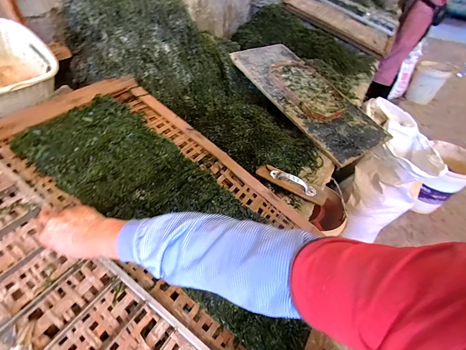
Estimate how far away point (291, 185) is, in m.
0.70
